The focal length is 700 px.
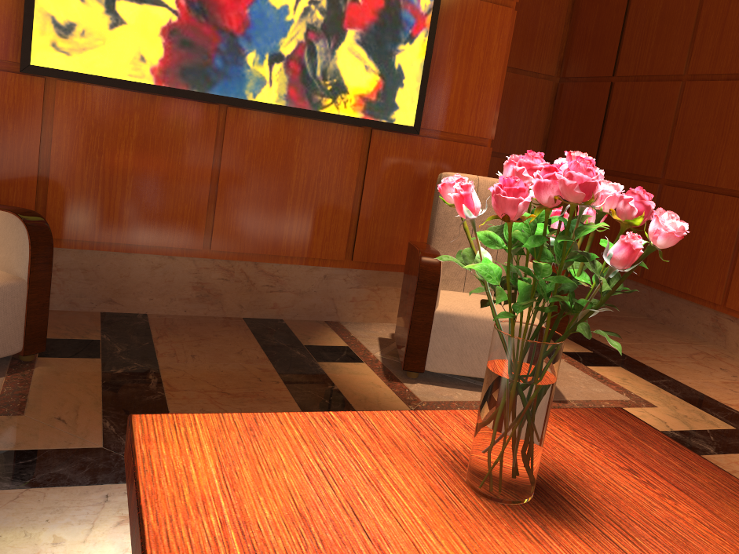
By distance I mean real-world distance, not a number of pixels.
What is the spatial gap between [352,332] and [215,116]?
137cm

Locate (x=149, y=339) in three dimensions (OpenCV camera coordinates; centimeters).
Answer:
(-103, 29, 329)

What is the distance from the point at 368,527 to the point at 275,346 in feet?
8.03

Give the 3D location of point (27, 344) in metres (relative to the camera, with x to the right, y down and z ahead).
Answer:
(-1.34, 0.26, 2.75)

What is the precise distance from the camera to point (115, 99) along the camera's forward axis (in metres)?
3.31

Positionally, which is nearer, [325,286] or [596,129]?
[325,286]

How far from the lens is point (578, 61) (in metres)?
6.40

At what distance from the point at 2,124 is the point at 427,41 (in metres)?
2.15

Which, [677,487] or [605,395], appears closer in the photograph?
[677,487]

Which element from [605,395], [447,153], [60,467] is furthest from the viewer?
[447,153]

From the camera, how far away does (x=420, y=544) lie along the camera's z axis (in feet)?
3.39

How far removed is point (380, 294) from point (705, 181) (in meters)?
2.66

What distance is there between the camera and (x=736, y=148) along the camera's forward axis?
15.7 feet

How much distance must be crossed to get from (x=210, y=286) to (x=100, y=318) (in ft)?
1.86

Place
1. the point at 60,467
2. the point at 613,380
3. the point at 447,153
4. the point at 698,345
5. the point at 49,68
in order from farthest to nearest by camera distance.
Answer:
1. the point at 698,345
2. the point at 447,153
3. the point at 613,380
4. the point at 49,68
5. the point at 60,467

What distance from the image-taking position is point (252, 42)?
340 cm

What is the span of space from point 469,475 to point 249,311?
2768 millimetres

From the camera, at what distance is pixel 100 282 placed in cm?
353

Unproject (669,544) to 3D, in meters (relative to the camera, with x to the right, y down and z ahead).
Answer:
(0.48, 0.43, 1.14)

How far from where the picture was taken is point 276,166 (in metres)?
3.67

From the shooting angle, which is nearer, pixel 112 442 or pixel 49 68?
pixel 112 442

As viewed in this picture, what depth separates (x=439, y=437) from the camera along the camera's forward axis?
1.41 meters

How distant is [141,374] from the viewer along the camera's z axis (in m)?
2.86
